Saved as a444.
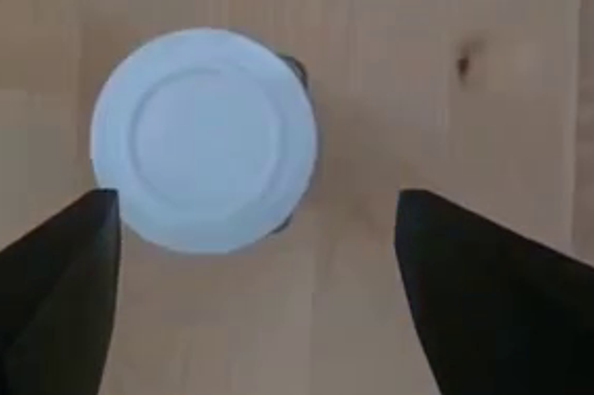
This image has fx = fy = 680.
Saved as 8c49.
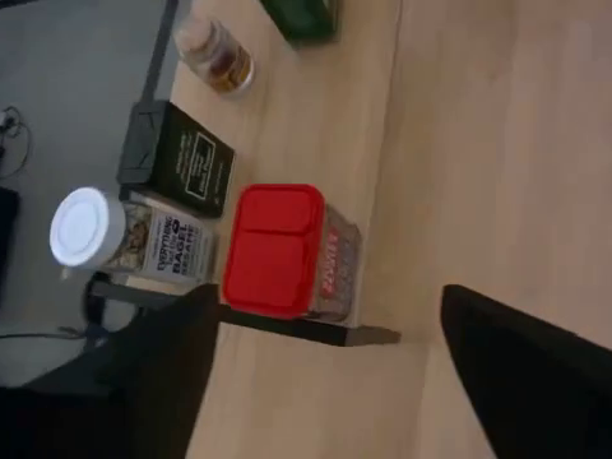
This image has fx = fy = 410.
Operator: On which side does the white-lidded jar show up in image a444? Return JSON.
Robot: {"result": "left"}
